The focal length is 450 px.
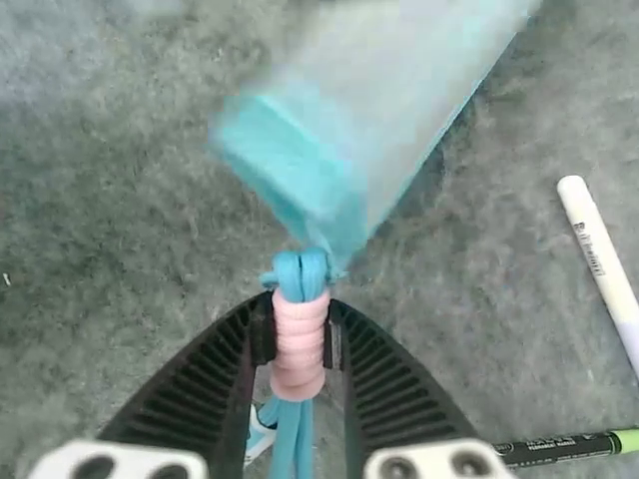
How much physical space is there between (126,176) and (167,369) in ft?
0.37

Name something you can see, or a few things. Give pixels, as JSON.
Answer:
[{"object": "blue cord", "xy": [299, 271]}]

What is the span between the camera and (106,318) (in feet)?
0.60

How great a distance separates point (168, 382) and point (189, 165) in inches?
4.51

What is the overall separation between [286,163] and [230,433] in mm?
72

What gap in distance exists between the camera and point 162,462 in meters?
0.07

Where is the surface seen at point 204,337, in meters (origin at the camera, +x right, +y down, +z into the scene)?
(-0.030, 0.024, 0.109)

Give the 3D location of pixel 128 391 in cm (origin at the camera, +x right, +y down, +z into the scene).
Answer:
(-8.1, 6.2, 18.3)

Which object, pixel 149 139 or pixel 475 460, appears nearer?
pixel 475 460

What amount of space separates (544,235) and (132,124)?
0.19 meters

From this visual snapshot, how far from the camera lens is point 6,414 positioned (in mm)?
176

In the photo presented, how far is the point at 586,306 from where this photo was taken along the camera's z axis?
216mm

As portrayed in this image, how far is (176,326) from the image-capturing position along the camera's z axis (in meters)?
0.19

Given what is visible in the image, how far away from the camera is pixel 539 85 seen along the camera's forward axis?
212 mm

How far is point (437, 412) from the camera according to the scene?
88mm

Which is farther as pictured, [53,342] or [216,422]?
[53,342]

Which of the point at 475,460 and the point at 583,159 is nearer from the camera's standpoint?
the point at 475,460

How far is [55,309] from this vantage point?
17.9 cm
